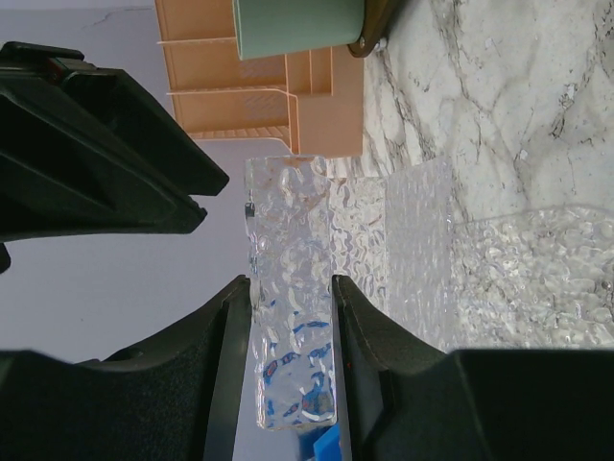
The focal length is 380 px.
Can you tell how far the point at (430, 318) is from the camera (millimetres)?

358

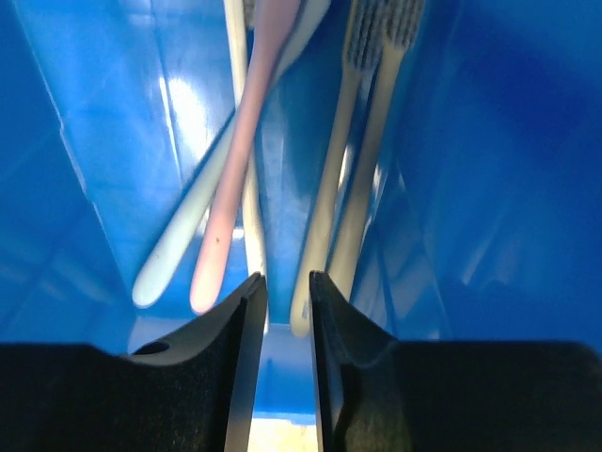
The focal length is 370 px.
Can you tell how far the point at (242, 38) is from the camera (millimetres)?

113

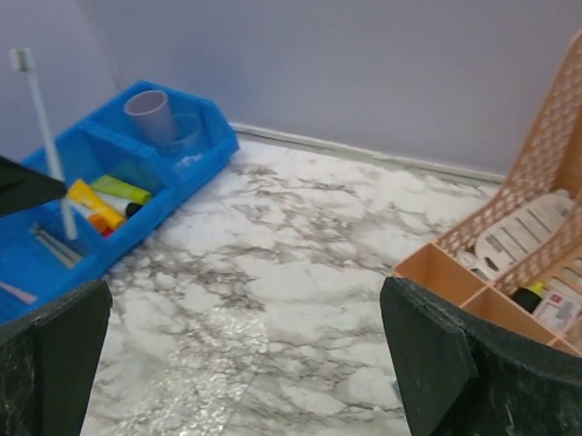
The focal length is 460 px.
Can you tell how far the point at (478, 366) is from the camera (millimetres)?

87

